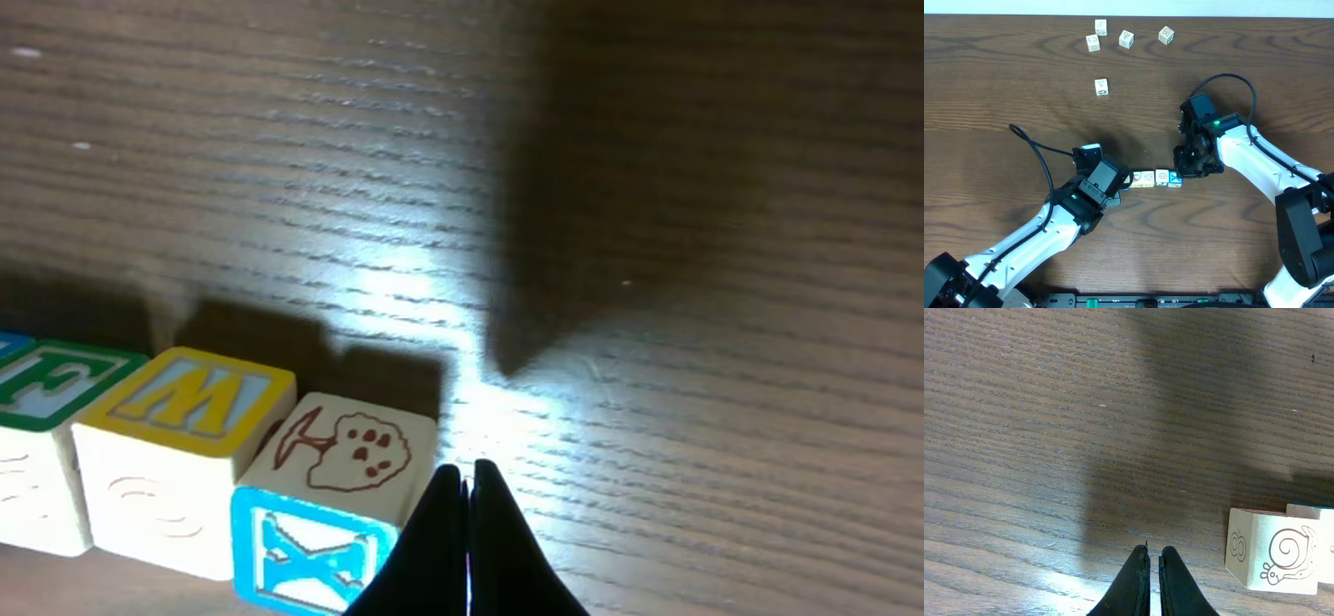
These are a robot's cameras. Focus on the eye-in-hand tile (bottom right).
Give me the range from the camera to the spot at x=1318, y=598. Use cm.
13.5 cm

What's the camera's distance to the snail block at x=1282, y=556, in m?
0.106 m

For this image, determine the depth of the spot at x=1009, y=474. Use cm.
13.8 cm

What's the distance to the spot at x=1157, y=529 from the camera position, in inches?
5.4 in

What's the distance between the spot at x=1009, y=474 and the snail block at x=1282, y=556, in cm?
12.7 cm

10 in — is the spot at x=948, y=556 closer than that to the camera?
yep

